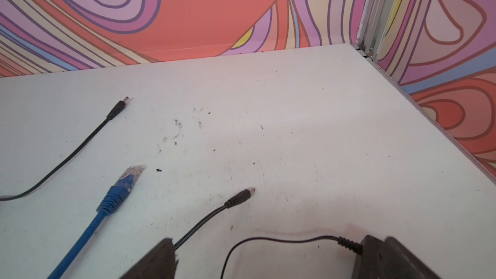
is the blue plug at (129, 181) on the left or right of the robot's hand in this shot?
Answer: Left.
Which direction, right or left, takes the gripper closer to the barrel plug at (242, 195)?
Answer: Left.
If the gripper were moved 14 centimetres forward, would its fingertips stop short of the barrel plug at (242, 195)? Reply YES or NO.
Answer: NO.
